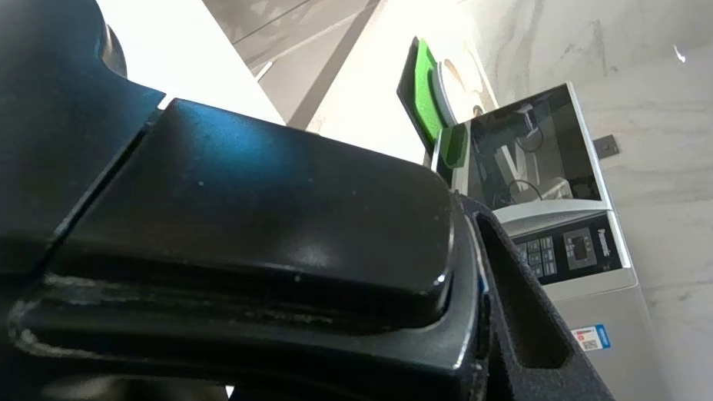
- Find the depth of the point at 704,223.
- 0.962 meters
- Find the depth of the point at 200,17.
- 0.490 meters
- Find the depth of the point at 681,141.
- 1.173 meters
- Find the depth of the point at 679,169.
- 1.105 meters
